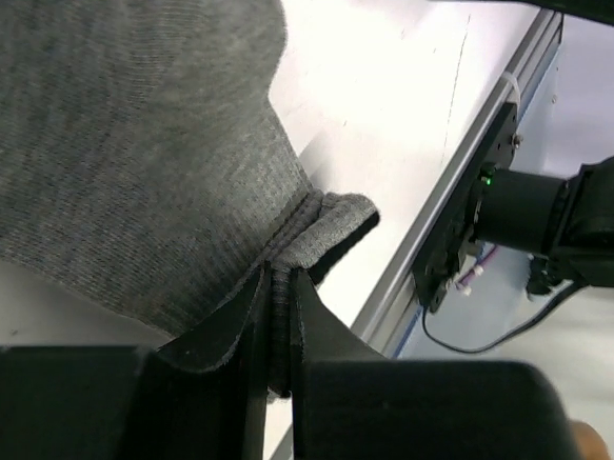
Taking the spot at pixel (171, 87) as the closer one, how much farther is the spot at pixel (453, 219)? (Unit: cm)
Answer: 21.1 cm
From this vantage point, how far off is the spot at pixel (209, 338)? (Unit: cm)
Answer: 8.3 cm
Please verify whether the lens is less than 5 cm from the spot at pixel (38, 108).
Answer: no
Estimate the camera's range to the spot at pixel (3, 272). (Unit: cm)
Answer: 9.3 cm
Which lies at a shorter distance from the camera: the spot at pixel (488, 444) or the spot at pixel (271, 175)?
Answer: the spot at pixel (488, 444)
